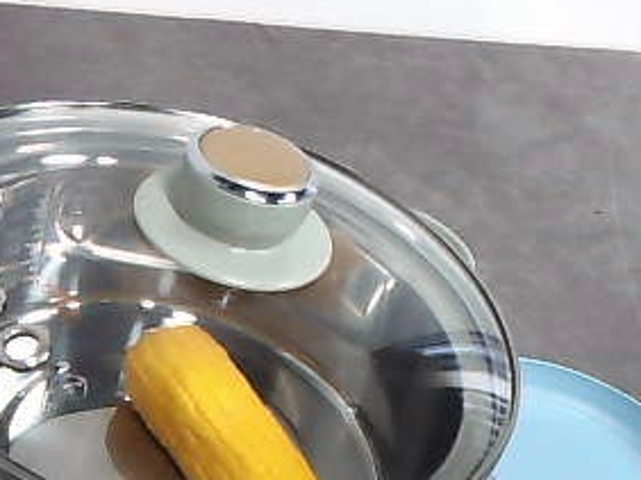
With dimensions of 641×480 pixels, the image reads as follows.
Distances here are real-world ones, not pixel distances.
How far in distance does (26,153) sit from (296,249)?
12.6 cm

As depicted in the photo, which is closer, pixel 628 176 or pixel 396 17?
pixel 628 176

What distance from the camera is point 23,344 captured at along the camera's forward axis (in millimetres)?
431

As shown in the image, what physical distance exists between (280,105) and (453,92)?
0.665ft

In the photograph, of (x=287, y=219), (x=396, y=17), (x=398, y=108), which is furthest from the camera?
(x=396, y=17)

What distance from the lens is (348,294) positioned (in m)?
0.46

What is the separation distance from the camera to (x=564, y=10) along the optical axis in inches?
43.88

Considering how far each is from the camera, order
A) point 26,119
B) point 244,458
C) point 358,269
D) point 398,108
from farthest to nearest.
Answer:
point 398,108, point 358,269, point 26,119, point 244,458

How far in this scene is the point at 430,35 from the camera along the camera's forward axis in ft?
3.43

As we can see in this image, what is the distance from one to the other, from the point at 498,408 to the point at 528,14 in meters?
0.78

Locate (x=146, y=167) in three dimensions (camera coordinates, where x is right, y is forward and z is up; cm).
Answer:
(-7.3, 44.4, 3.0)

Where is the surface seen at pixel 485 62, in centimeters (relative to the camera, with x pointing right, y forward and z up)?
(16.2, 103.0, 17.3)

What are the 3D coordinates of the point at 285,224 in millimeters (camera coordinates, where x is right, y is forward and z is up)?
(-12, 350, 5)

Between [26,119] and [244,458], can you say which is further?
[26,119]

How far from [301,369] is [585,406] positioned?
0.21 metres

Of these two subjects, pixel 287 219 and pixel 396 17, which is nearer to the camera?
pixel 287 219

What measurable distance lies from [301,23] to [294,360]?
0.55 m

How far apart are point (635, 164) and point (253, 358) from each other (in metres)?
0.57

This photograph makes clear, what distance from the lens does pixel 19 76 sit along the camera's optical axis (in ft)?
2.38

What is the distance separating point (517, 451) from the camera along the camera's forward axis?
556 millimetres

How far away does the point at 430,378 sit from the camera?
434 mm

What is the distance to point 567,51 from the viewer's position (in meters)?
1.13

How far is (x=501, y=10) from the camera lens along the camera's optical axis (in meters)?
1.07
